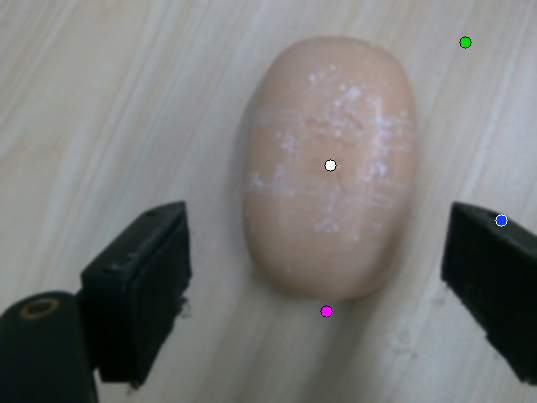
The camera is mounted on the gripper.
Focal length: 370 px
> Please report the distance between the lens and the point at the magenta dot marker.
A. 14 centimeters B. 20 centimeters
A
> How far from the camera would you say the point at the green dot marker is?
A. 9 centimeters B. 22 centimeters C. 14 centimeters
C
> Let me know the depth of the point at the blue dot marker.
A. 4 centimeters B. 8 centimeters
B
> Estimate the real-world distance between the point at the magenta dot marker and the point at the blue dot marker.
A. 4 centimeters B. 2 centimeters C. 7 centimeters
C
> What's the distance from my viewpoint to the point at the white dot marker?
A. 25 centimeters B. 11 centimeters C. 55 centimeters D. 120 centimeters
B
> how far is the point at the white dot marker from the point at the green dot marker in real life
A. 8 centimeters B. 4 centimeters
A
